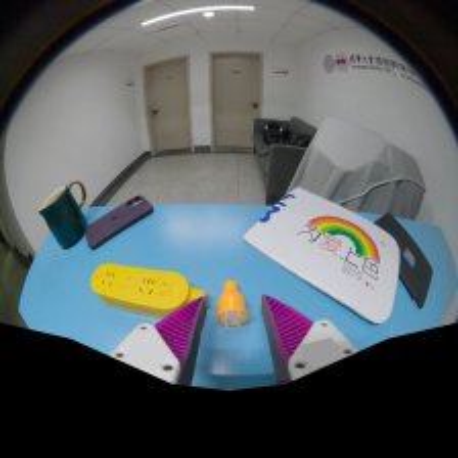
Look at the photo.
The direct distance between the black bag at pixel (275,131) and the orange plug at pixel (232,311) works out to 253.2 cm.
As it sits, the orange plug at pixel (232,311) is 4.0 cm tall.
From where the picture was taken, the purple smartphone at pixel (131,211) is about 34.2 cm away.
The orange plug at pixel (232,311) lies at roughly 17.2 cm from the camera.
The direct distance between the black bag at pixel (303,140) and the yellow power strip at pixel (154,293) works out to 209.7 cm.
